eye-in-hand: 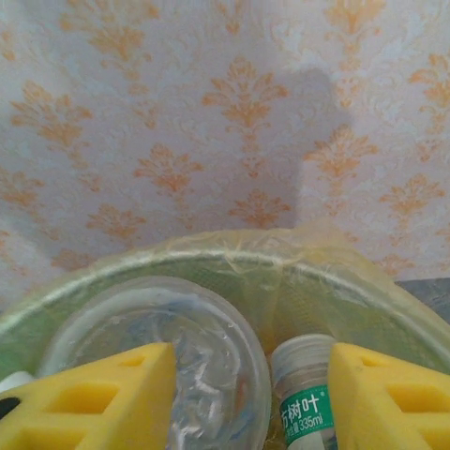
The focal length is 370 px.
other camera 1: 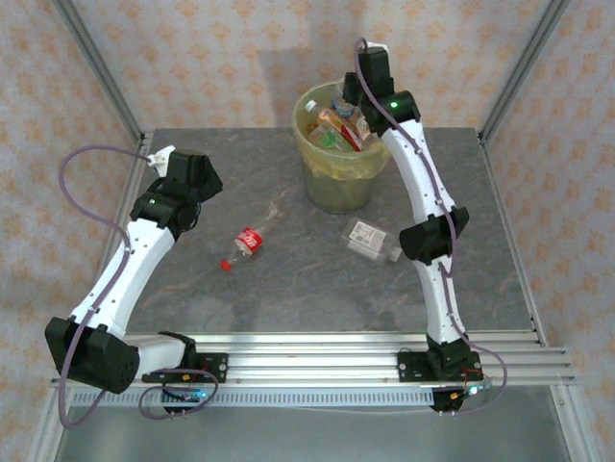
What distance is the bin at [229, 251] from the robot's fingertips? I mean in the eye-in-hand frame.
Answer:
8.5 cm.
